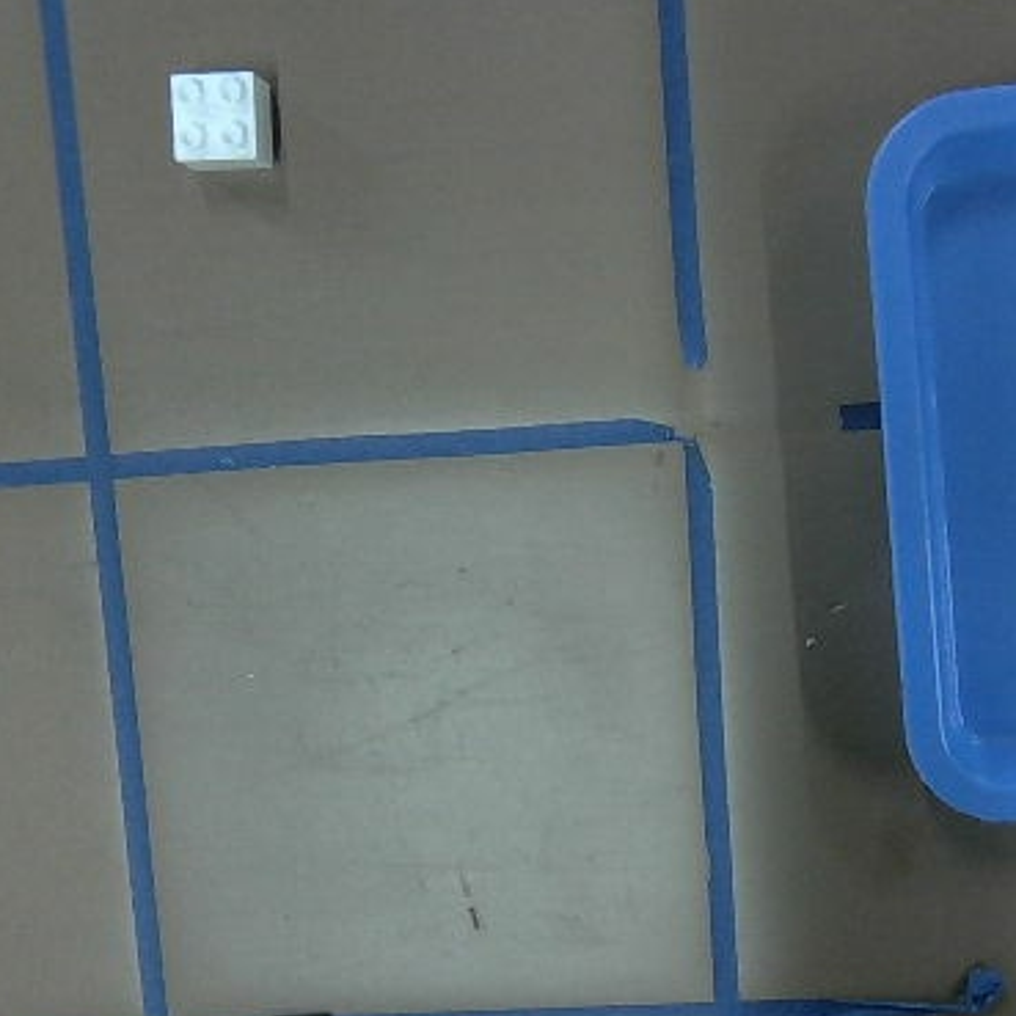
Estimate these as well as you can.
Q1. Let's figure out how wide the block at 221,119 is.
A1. 3.9 centimetres

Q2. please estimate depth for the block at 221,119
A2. 48.4 centimetres

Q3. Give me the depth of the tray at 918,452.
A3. 46.3 centimetres

